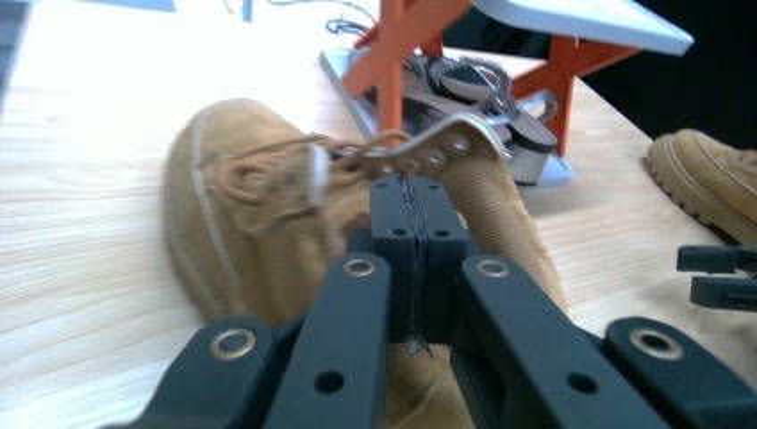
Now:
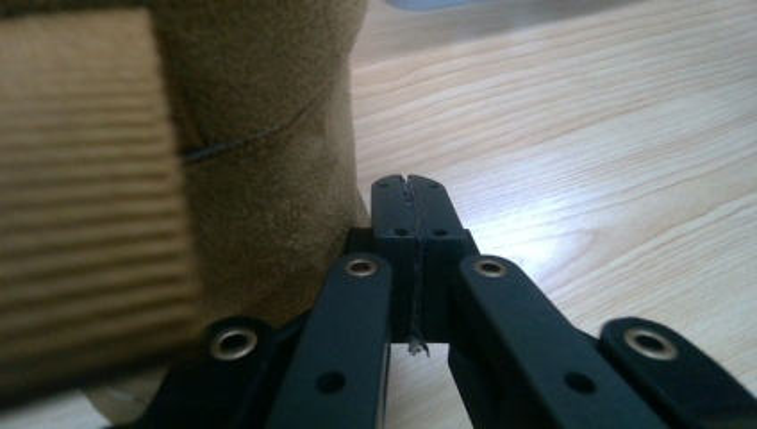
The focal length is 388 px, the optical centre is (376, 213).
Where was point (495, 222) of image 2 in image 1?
hidden
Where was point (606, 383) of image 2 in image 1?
on the gripper
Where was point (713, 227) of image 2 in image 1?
hidden
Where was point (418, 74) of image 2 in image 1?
hidden
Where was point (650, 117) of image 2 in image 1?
[572, 315]
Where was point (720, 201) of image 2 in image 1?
hidden
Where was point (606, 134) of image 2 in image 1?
hidden
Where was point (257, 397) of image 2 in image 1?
on the gripper
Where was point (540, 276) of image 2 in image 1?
out of view
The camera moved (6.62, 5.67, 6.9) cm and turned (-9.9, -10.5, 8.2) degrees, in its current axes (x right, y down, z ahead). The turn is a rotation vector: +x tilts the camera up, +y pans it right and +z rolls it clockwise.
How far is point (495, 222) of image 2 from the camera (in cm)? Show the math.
Same point in image 1: hidden, so can't triangulate
Estimated depth: about 16.7 cm
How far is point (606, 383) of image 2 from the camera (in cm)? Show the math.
Same point in image 1: it moves with the camera, so can't triangulate
Estimated depth: about 5.0 cm
